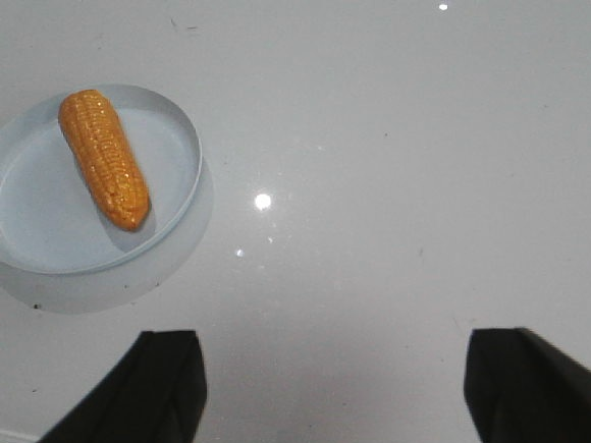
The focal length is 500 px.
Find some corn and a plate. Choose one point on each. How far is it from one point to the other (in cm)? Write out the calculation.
Corn: at (89, 121), depth ≈ 39.9 cm
Plate: at (55, 231), depth ≈ 40.0 cm
Offset in the image plane ≈ 9.1 cm
Depth offset = 40.0 − 39.9 = 0.1 cm
Distance = √(offset in the image plane² + depth offset²) = √(9.1² + 0.1²) = 9.1 cm
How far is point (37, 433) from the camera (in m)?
0.328
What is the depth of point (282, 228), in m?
0.396
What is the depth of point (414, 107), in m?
0.452
